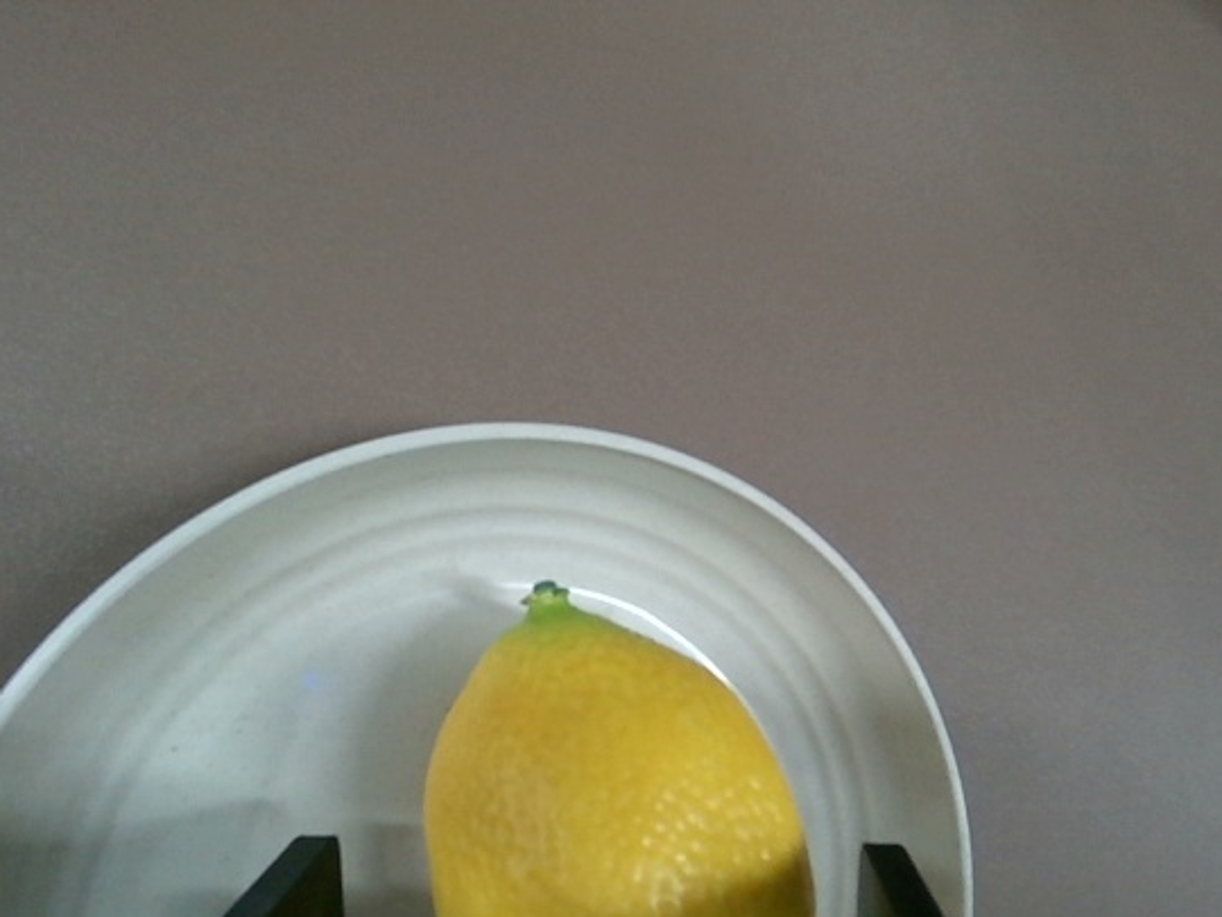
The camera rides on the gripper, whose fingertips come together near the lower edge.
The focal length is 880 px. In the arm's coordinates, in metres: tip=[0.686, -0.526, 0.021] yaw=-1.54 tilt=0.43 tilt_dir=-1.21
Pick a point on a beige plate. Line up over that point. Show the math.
Beige plate: at (220, 657)
Going straight down, the gripper lands at: (601, 884)
Offset right in the image ≈ -0.065 m
Offset up in the image ≈ 0.045 m
Image right, in the arm's axes = (cos(yaw), sin(yaw)) = (cos(-1.54), sin(-1.54)) = (0.031, -1.000)
Image up, in the arm's axes = (-sin(yaw), cos(yaw)) = (1.000, 0.031)
Move = offset right * image right + offset up * image up = -0.065 * (0.031, -1.000) + 0.045 * (1.000, 0.031) = (0.043, 0.066) m
Target = tip + move = (0.686, -0.526) + (0.043, 0.066) = (0.729, -0.460) m
Length of the move = sqrt(0.043^2 + 0.066^2) = 0.079 m
Lined up already (within 0.02 m)? 0.079 >= 0.02, so no
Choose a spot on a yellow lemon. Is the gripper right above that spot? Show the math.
Yellow lemon: at (616, 838)
Going straight down, the gripper lands at: (601, 884)
Offset right in the image ≈ -0.012 m
Offset up in the image ≈ 0.019 m
Image right, in the arm's axes = (cos(yaw), sin(yaw)) = (cos(-1.54), sin(-1.54)) = (0.031, -1.000)
Image up, in the arm's axes = (-sin(yaw), cos(yaw)) = (1.000, 0.031)
Move = offset right * image right + offset up * image up = -0.012 * (0.031, -1.000) + 0.019 * (1.000, 0.031) = (0.019, 0.013) m
Target = tip + move = (0.686, -0.526) + (0.019, 0.013) = (0.705, -0.513) m
Length of the move = sqrt(0.019^2 + 0.013^2) = 0.023 m
Lined up (within 0.02 m)? 0.023 >= 0.02, so no
